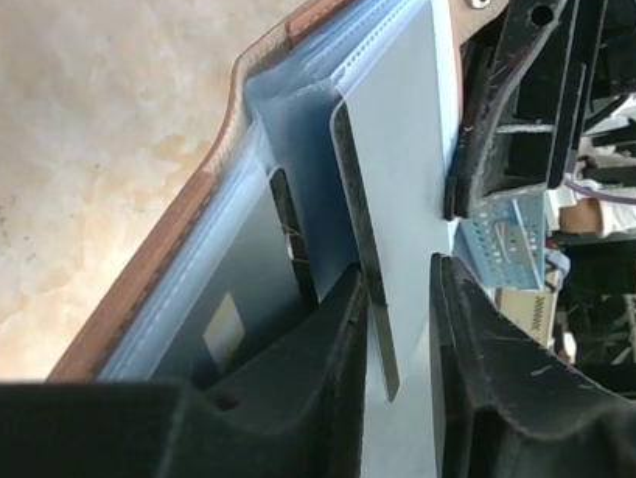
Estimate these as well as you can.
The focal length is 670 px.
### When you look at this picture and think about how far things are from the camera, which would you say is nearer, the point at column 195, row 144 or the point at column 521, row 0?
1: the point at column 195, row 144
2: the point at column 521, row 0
2

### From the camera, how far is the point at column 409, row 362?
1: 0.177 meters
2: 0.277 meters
1

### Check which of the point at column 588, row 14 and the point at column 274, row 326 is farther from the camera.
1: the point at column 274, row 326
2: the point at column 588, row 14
2

